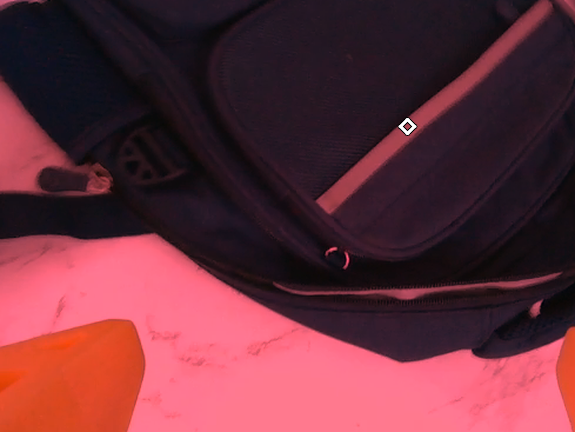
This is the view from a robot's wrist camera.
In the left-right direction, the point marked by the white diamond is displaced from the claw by 2.9 centimetres to the right.
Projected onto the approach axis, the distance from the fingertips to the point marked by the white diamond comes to 17.0 centimetres.
